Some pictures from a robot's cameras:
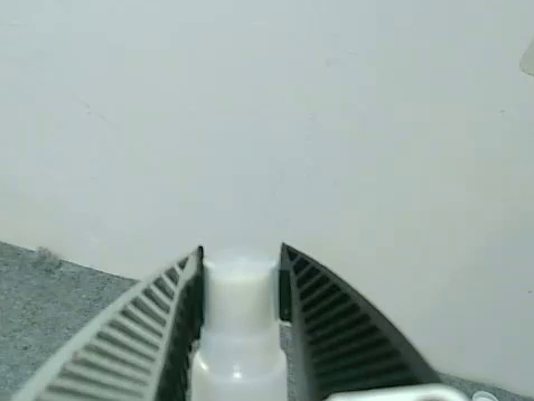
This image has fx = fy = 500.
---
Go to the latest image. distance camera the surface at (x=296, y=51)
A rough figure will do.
433 mm
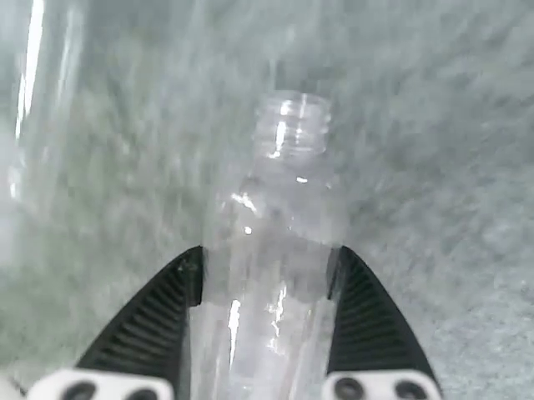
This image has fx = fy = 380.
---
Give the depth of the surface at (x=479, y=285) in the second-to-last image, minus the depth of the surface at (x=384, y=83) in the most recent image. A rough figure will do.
400 mm
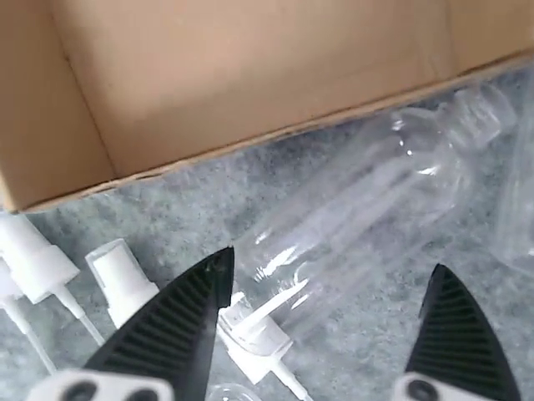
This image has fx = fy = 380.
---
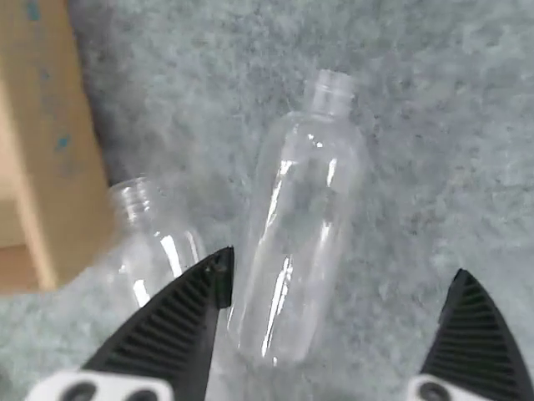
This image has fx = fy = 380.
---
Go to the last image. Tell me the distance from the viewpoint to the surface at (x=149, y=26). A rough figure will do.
159 mm
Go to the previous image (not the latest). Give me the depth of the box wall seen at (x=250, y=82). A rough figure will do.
163 mm
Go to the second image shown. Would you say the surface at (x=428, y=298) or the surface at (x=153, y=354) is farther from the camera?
the surface at (x=428, y=298)
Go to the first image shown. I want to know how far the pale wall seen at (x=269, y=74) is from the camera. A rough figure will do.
444 mm
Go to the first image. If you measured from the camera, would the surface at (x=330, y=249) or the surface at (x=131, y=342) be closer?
the surface at (x=131, y=342)
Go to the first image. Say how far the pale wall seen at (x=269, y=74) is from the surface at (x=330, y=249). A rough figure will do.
185 mm
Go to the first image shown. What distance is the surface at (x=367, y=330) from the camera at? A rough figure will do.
95 mm
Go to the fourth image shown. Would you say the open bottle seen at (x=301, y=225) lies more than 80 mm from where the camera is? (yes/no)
yes
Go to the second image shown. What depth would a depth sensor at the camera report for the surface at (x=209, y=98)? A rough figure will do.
119 mm
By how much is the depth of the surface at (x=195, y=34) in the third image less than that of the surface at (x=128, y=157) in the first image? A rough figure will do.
327 mm
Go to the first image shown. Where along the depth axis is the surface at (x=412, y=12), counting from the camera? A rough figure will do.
412 mm
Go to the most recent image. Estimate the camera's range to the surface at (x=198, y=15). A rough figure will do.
158 mm
